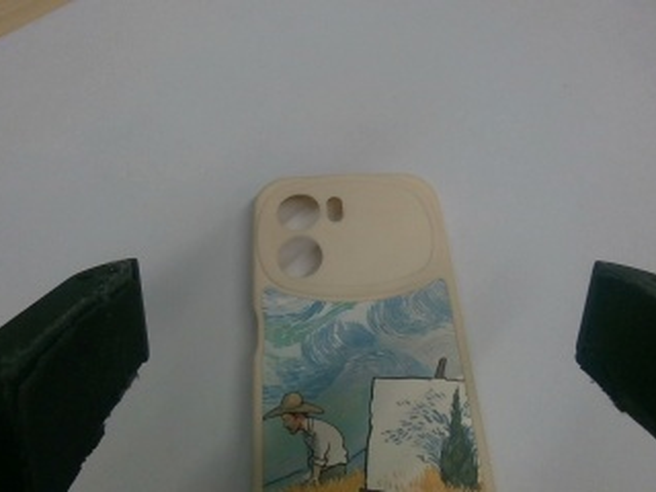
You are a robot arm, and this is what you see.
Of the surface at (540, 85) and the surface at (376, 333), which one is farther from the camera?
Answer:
the surface at (540, 85)
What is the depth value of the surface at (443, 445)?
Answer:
approx. 15.9 centimetres
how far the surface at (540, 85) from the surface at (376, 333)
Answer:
approx. 17.4 centimetres
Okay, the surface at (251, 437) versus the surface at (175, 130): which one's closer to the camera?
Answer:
the surface at (251, 437)
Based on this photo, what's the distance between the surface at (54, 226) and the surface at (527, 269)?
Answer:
approx. 21.5 centimetres
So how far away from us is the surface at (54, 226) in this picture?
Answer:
approx. 20.1 centimetres
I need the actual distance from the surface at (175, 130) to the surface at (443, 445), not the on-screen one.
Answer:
approx. 19.0 centimetres
